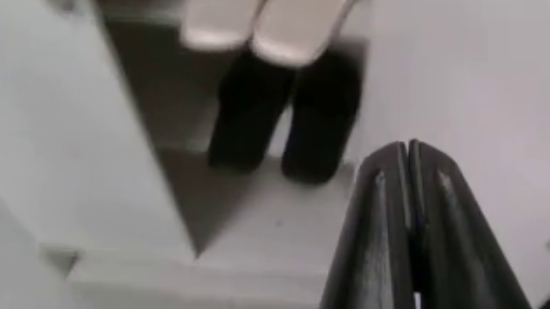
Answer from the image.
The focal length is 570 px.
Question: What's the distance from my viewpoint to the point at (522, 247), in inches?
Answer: approx. 17.7 in

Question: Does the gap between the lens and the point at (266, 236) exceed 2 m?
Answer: nope

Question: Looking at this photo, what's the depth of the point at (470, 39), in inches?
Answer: approx. 16.2 in

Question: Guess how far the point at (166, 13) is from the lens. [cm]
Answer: approx. 64.7 cm

